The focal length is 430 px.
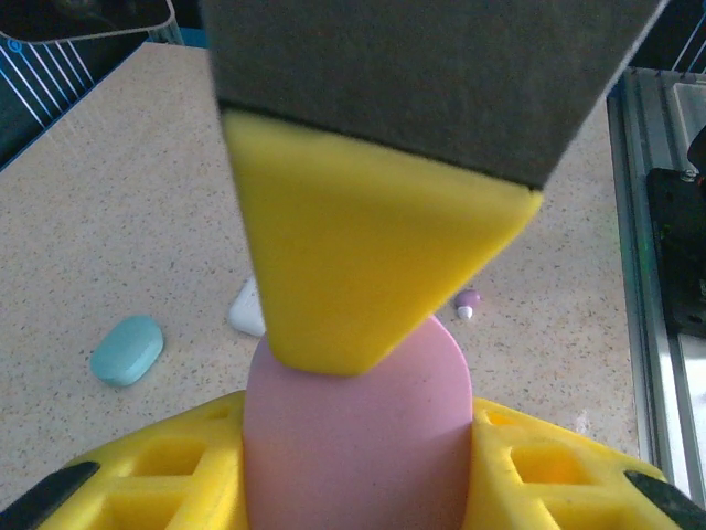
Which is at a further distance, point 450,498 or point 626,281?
point 626,281

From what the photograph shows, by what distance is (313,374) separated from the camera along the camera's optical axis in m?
0.069

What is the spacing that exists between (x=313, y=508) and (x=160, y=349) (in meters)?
0.334

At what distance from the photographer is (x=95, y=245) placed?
1.448 feet

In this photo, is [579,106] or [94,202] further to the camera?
[94,202]

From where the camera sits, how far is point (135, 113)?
0.579m

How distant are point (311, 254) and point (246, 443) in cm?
3.8

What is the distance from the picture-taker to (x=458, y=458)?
0.070 metres

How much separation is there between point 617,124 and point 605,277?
0.247 meters

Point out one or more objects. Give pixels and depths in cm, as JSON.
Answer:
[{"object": "white case", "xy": [249, 310], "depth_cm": 36.4}, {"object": "single purple earbud", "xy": [469, 299], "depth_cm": 36.9}, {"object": "closed purple-pink charging case", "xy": [359, 432], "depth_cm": 6.8}, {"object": "light blue case", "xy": [127, 349], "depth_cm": 34.3}]

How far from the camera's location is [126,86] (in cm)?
61.9

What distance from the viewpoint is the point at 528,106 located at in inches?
1.65

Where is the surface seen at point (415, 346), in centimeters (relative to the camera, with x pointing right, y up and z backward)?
(1.0, -1.3, -7.0)

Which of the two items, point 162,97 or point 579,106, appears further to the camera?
point 162,97

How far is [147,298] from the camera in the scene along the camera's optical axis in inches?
15.72

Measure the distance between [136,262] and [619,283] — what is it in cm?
45.9

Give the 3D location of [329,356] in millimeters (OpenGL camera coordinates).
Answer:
(-4, -14, -65)

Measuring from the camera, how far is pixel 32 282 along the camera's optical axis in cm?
41.7
